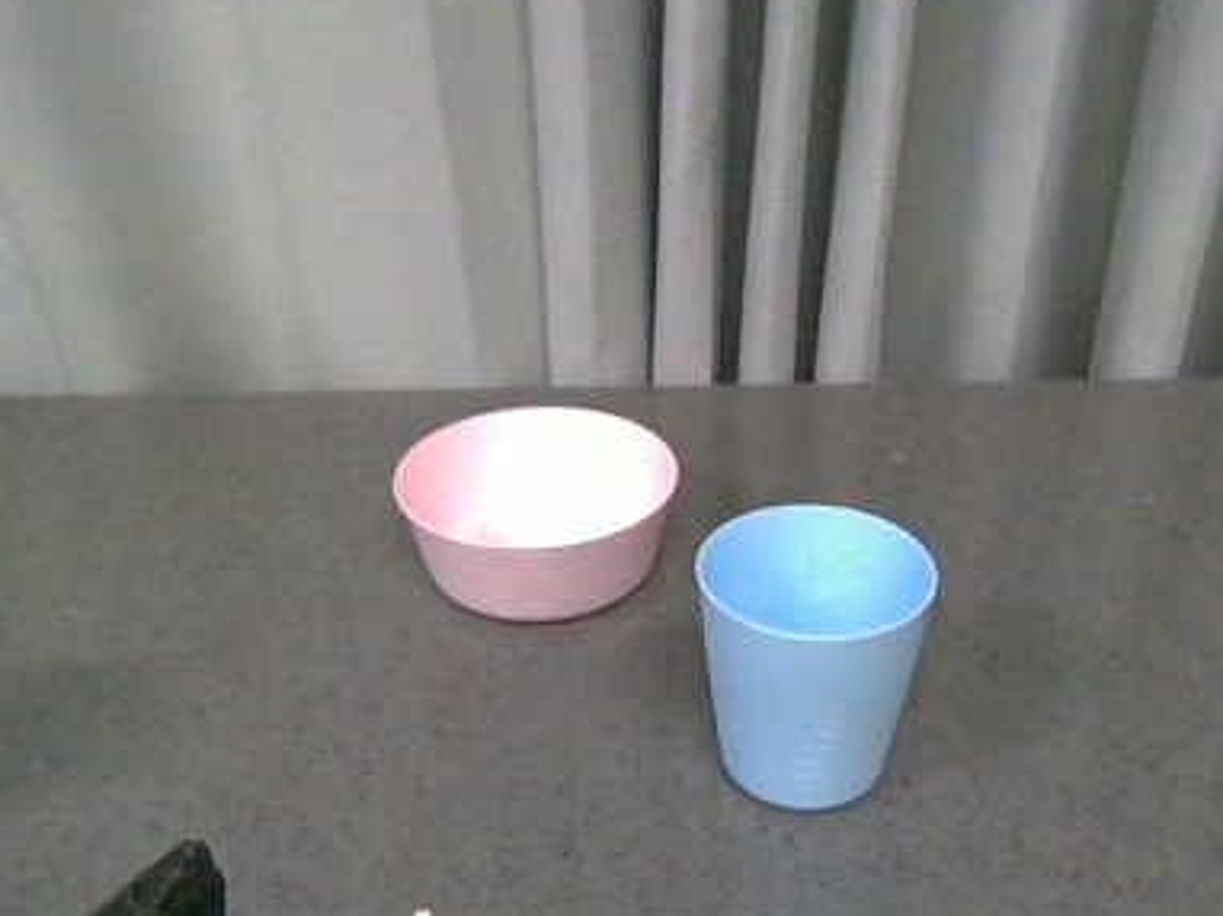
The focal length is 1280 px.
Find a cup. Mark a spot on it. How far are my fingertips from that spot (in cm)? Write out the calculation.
Where the fingertips would meet: at (741, 871), depth ≈ 10.0 cm
Cup: at (821, 594), depth ≈ 44.7 cm
Ahead = object depth - fingertip depth = 44.7 - 10.0 = 34.7 cm
Right of the fingertips ≈ 5.5 cm
Down from the fingertips ≈ -1.9 cm
Straight-line distance = sqrt(ahead^2 + right^2 + down^2) = sqrt(34.7^2 + 5.5^2 + (-1.9)^2) = 35.2 cm
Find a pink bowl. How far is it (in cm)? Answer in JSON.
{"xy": [536, 507], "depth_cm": 59.5}
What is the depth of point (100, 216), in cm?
66.8
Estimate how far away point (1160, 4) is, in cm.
62.4
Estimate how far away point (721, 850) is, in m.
0.416
